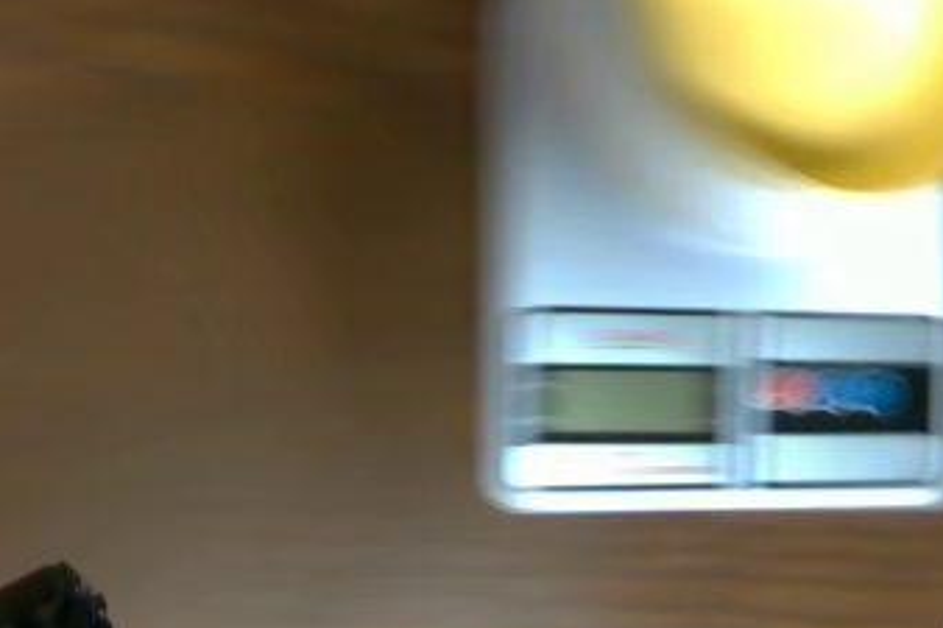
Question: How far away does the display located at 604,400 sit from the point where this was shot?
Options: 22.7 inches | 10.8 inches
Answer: 10.8 inches

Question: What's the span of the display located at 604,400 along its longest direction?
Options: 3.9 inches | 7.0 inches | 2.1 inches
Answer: 2.1 inches

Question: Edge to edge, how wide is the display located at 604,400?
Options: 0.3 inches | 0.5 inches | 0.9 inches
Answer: 0.9 inches

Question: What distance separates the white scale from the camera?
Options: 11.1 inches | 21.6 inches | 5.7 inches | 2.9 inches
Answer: 11.1 inches

